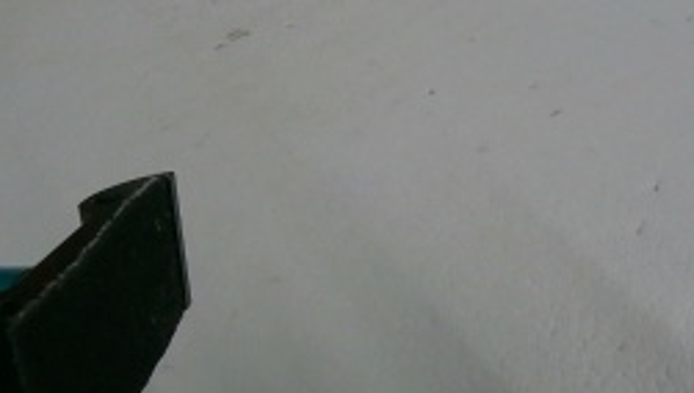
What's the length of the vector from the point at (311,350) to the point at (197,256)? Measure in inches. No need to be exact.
They're about 2 in apart.
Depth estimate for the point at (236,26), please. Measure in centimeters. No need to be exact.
Somewhere near 24 cm.
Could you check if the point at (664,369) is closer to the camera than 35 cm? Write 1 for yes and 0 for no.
1
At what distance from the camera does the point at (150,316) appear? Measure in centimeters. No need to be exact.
The depth is 9 cm.
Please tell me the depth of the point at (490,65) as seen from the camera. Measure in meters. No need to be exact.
0.22 m from the camera.
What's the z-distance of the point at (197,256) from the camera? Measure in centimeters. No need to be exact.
Approximately 17 cm.
